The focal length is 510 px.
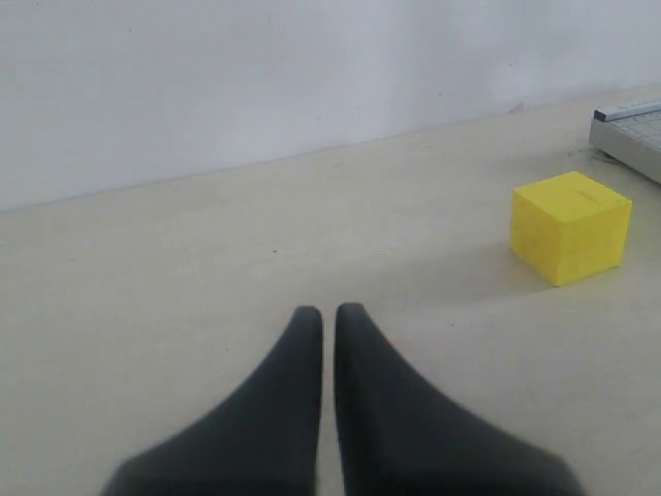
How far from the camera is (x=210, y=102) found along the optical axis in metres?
0.61

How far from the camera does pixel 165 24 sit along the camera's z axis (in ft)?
1.83

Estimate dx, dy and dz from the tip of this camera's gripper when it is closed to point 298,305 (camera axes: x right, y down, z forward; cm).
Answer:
(-2.6, 3.3, 29.2)

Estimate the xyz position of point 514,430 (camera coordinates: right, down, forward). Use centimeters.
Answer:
(10.7, 11.7, 29.4)

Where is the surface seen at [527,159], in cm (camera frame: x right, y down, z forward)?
(22.5, -7.4, 57.8)

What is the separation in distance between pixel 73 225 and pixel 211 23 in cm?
27.7

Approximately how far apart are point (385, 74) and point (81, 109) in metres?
0.36

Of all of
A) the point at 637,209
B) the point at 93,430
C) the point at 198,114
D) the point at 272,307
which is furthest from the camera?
the point at 198,114

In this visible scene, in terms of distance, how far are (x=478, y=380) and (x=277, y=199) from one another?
1.038 ft

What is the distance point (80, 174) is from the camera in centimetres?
63.0

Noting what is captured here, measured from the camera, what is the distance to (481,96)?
684 millimetres

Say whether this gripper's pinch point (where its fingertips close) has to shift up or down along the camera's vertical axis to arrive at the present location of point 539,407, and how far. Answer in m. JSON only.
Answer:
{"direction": "down", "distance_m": 0.076}

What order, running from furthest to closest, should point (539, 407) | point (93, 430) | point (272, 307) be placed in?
1. point (272, 307)
2. point (93, 430)
3. point (539, 407)

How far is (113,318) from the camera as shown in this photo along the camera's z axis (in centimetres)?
43.2

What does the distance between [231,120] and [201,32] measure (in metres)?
0.11

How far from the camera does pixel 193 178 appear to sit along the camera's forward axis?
65.2 cm

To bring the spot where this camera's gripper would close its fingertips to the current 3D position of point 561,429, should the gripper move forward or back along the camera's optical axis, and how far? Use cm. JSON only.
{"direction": "forward", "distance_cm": 17.1}

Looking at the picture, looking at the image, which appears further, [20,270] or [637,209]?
[20,270]

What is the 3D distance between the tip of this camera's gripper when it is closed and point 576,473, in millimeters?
219

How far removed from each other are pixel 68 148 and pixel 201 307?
0.32m

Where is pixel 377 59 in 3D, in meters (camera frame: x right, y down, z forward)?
(0.060, -0.203, 0.626)

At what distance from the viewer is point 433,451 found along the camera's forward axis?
0.191 ft

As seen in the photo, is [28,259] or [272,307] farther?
[28,259]

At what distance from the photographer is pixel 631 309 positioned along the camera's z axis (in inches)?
14.31

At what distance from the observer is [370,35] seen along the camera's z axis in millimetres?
609

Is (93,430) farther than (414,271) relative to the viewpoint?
No

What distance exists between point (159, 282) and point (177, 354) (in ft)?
0.34
